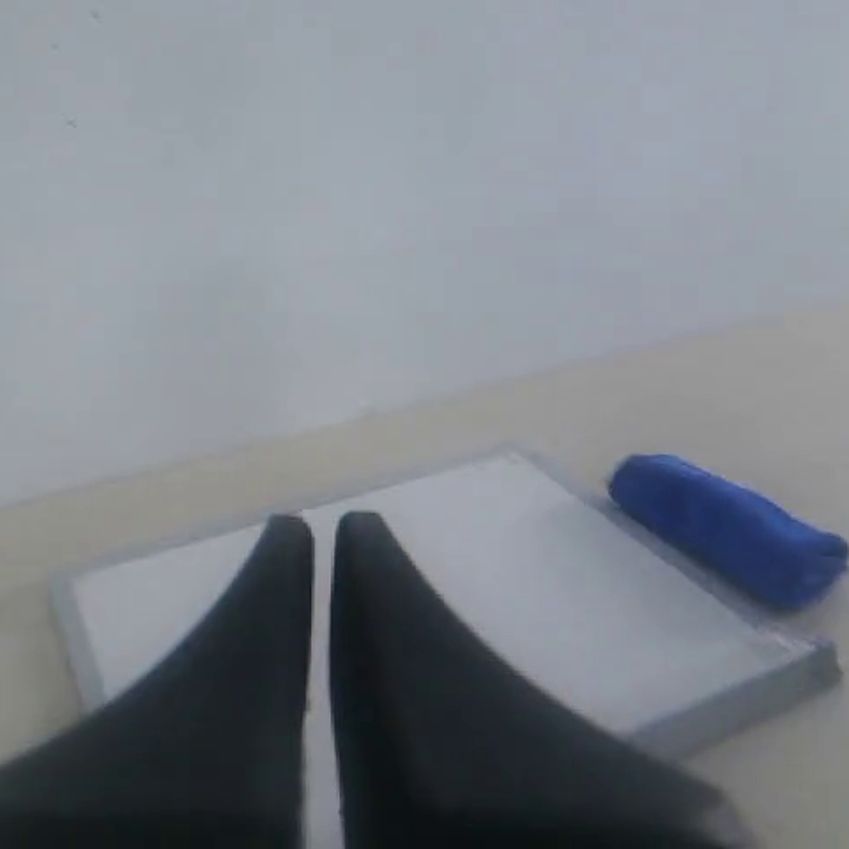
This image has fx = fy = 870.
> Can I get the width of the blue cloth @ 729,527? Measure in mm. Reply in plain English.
The blue cloth @ 729,527 is approximately 61 mm in width.
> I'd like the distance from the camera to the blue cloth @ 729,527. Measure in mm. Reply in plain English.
The distance between the lens and the blue cloth @ 729,527 is 586 mm.
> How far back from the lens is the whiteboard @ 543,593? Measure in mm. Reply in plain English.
The camera is separated from the whiteboard @ 543,593 by 575 mm.
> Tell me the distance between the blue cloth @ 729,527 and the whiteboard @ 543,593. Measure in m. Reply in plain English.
distance from the blue cloth @ 729,527 to the whiteboard @ 543,593 is roughly 0.133 m
